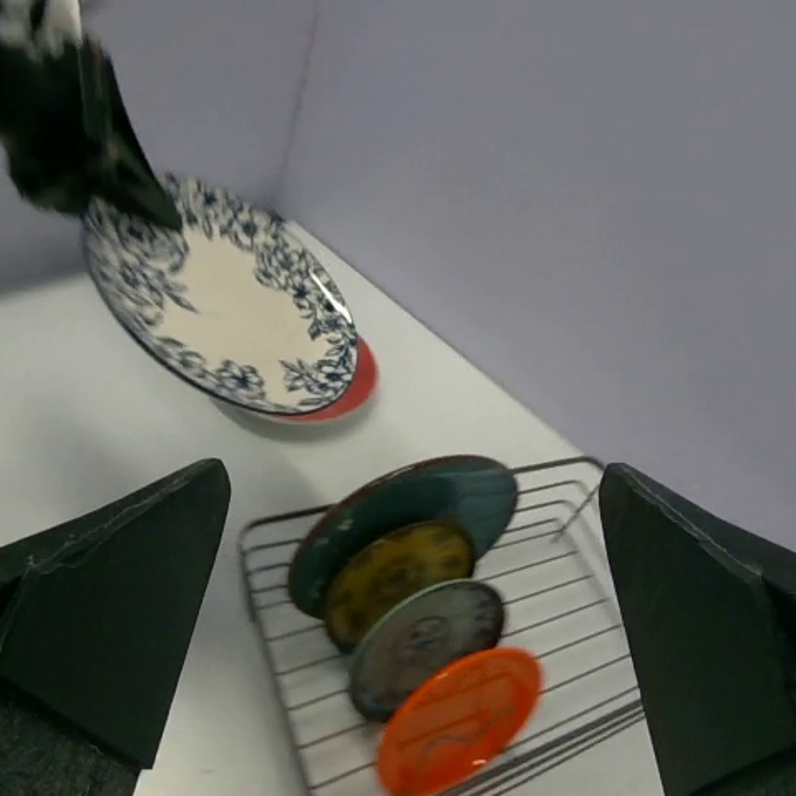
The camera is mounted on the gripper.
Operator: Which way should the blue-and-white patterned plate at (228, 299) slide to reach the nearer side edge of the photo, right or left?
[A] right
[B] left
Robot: B
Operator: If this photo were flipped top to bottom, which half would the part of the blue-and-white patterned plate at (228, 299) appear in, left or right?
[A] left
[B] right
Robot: A
